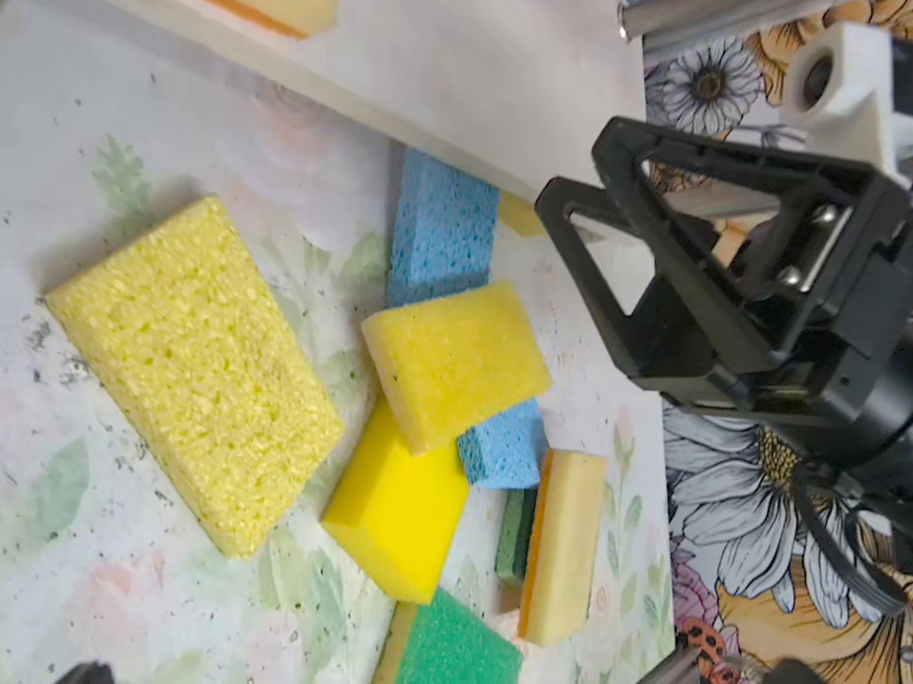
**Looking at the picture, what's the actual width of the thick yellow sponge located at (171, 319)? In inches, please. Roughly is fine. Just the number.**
3

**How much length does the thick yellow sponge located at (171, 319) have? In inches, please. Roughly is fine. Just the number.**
5

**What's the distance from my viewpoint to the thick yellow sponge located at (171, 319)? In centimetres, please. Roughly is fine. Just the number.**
25

